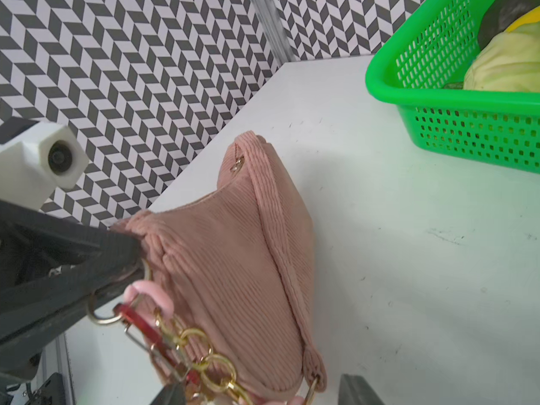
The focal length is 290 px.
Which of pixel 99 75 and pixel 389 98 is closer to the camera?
pixel 389 98

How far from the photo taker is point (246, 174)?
0.823 feet

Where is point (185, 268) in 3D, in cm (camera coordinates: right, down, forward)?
(-4.1, 3.1, 13.4)

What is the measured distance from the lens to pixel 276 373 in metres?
0.166

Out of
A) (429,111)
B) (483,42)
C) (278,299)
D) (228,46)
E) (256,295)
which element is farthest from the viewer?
(228,46)

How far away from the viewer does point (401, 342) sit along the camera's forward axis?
0.236 m

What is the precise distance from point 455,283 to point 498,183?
10.4cm

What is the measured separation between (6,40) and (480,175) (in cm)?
64.7

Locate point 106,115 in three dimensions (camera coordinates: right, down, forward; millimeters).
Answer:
(-311, -154, 519)

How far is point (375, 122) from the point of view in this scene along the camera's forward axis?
0.422 m

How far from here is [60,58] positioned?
456 millimetres

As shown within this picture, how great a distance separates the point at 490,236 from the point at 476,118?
0.092 m

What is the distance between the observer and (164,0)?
537mm

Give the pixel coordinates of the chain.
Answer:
(218, 367)

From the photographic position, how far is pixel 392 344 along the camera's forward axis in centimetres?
23.7

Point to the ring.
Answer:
(103, 314)

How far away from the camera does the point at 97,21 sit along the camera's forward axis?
0.477 meters

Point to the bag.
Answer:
[231,269]

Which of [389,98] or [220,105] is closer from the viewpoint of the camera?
[389,98]

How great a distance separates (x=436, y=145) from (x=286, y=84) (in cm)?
38.1
